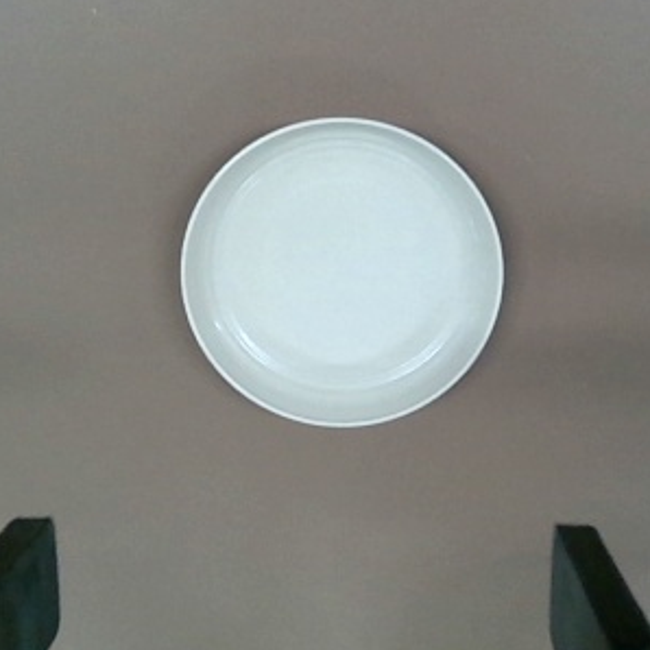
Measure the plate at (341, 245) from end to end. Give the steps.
True size: about 19.8 cm
Edges: (182, 272), (502, 272)
Apparent size = 502 - 182 = 320 px
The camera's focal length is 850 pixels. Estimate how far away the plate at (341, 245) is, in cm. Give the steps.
Distance from the camera = focal length * true size / apparent size = 850 * 19.8 / 320 = 52.6 cm
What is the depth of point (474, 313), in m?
0.534
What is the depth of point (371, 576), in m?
0.599
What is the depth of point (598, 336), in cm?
55.5
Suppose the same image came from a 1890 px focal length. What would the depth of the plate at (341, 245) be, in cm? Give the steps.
Distance from the camera = focal length * true size / apparent size = 1890 * 19.8 / 320 = 116.9 cm
